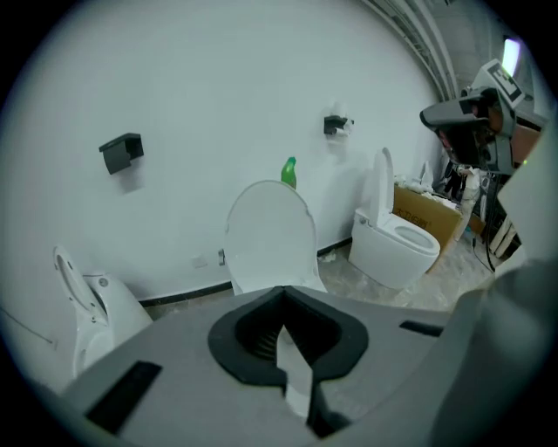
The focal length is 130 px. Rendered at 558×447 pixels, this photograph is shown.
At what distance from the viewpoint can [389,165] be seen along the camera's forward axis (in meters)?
0.840

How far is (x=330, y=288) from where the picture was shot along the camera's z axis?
3.049 feet

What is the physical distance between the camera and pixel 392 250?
0.734 metres

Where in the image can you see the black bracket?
[121,154]

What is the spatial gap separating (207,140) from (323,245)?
3.752ft

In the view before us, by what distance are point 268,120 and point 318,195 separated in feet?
1.862

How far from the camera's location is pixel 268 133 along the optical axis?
59.1 centimetres

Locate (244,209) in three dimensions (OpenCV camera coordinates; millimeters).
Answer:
(-116, -44, 416)

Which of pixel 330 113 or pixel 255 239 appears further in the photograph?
pixel 330 113

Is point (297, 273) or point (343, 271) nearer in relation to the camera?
point (297, 273)

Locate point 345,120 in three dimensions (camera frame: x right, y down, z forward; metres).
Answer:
(0.373, -0.581, 0.598)

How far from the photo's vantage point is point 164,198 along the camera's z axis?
0.522 metres

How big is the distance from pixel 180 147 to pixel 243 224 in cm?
47.6

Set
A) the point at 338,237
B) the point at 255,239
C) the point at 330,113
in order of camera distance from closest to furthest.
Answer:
the point at 255,239 → the point at 330,113 → the point at 338,237

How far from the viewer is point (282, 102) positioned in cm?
53.6

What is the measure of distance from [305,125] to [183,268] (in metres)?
1.150

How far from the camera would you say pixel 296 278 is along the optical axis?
552 millimetres

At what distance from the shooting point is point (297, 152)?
694mm
